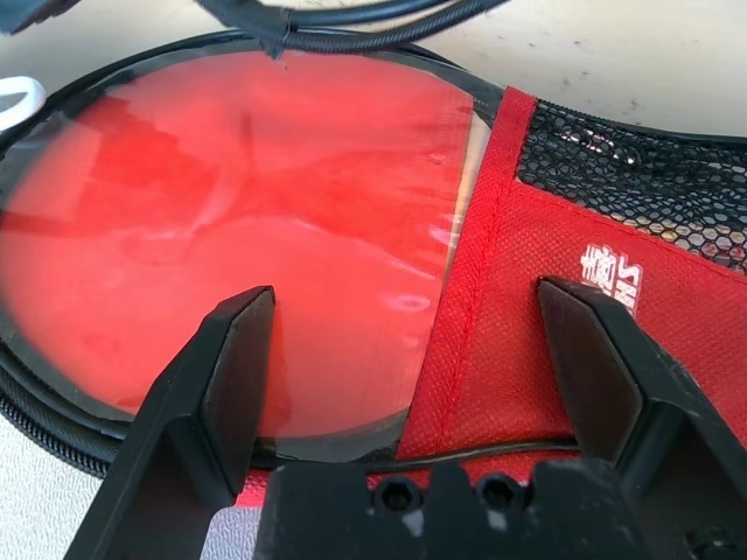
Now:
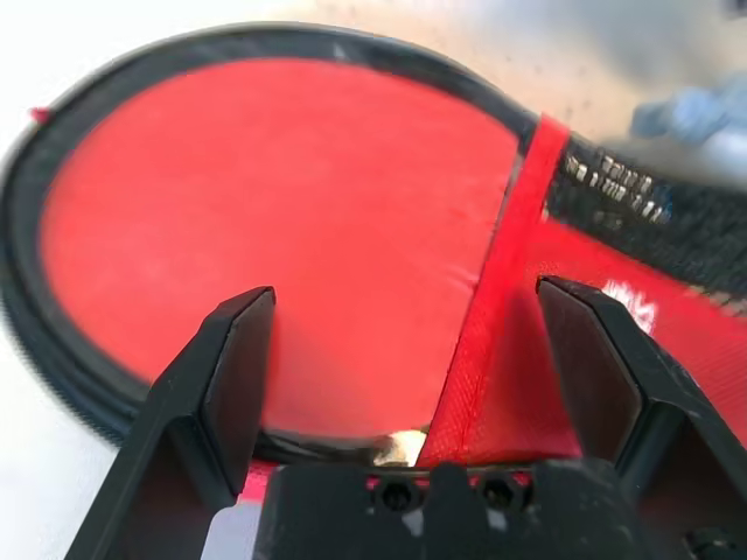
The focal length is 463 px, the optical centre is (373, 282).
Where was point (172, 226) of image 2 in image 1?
[145, 218]
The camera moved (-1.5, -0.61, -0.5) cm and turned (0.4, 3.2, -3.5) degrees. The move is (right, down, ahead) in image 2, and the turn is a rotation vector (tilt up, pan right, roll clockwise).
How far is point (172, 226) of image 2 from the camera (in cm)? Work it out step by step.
In image 1: (145, 218)
Lens distortion: small
Without the rotation = (145, 218) rotated by (-0.4, -3.2, 3.5) degrees = (117, 204)
Parallax in x = 117 - 172 = -55 px
Pixels from centre = 117 - 373 = -256 px
Depth = (focal length * move right - pixels from centre * move ahead) / parallax = (463 * (-1.5) - (-256) * (-0.5)) / (-55) = (-694.5 - 128) / (-55) = -822.5 / (-55) = 15.0 cm
